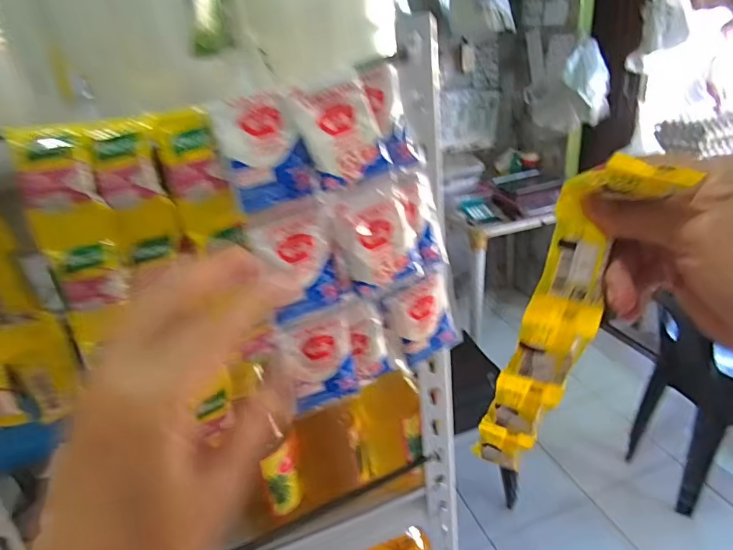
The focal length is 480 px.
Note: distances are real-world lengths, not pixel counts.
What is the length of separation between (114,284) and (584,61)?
7.198 ft

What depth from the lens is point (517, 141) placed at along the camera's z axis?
2.512 m

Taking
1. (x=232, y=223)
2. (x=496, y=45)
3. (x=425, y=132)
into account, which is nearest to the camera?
(x=232, y=223)

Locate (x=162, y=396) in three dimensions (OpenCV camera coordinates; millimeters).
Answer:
(-76, 46, 182)

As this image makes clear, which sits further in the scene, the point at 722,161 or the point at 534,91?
the point at 534,91

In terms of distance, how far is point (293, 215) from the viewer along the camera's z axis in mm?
315

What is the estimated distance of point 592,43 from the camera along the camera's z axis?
77.42 inches

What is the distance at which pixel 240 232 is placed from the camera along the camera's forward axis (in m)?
0.305

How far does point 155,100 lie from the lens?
326 millimetres

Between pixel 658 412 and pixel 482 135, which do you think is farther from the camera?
pixel 482 135

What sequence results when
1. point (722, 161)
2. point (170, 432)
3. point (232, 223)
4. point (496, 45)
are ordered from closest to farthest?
point (170, 432)
point (722, 161)
point (232, 223)
point (496, 45)

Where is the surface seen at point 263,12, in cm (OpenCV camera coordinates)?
(-7.3, -18.8, 34.1)

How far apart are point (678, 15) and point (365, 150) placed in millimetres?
2141

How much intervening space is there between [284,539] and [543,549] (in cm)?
143.3

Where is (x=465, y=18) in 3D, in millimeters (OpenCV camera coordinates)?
(457, -1193, 2193)

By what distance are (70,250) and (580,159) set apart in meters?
2.338

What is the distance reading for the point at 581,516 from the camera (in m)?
1.633

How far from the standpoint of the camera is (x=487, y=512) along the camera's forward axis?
1.613m

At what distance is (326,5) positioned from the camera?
0.339 meters

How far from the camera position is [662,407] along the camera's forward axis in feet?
5.608

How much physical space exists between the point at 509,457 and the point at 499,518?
1468mm

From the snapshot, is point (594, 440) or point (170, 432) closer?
point (170, 432)

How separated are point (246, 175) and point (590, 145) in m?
2.258
